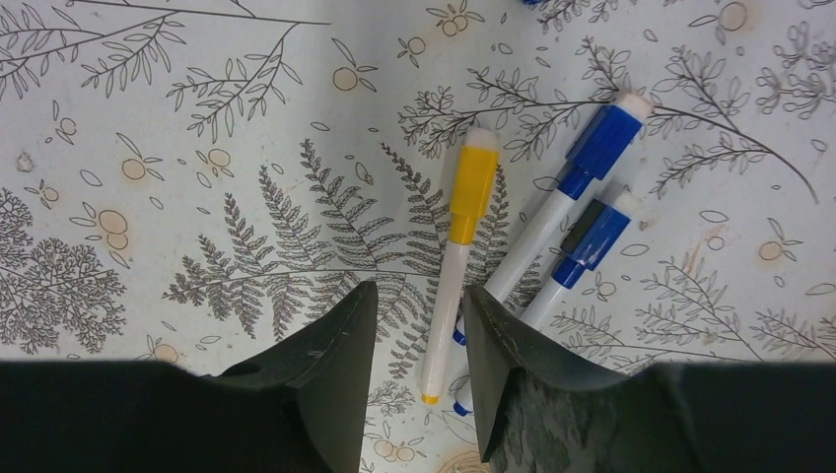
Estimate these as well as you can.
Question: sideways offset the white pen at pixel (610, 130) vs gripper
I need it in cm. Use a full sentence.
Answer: The lateral move that lines the hand up with the white pen at pixel (610, 130) is 6.5 cm to the right.

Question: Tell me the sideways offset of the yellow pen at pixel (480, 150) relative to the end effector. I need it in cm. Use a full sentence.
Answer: The off-center distance of the yellow pen at pixel (480, 150) from the gripper centerline is 2.1 cm to the right.

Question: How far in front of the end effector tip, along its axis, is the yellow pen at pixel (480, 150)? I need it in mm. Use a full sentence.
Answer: Measured along the approach axis, the fingertips are short of the yellow pen at pixel (480, 150) by 39 mm.

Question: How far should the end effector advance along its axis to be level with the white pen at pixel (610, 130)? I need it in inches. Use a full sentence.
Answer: In the gripper's forward direction, the gap from the tips to the white pen at pixel (610, 130) measures 1.6 in.

